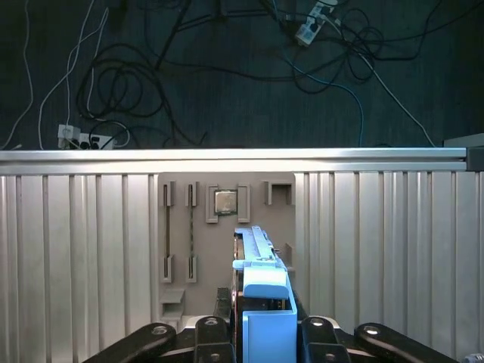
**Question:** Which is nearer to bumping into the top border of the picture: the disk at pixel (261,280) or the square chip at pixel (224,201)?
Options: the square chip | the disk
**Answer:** the square chip

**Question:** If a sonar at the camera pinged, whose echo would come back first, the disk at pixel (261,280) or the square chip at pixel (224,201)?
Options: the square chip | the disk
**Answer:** the disk

